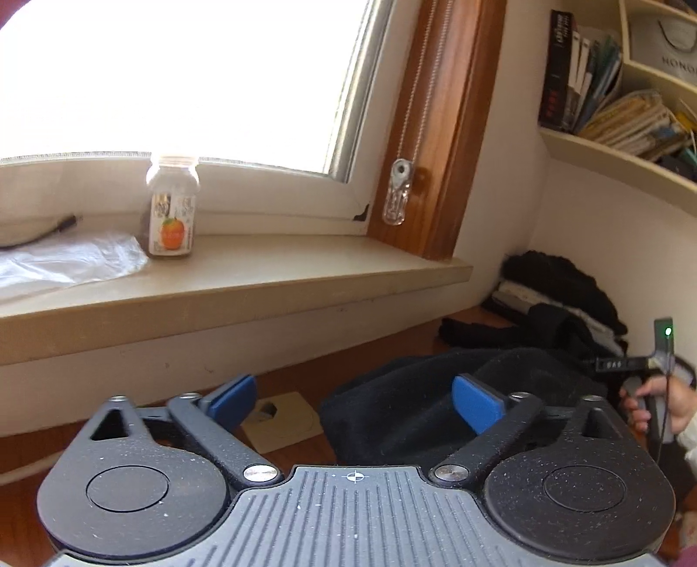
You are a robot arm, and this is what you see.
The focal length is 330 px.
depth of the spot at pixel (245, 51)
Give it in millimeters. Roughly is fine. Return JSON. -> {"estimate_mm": 275}
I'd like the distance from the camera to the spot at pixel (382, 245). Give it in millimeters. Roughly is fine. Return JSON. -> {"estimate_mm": 452}
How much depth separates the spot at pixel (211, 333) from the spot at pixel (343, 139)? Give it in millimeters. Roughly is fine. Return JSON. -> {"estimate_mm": 162}
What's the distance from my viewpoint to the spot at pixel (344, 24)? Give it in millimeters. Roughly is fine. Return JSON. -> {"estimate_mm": 340}
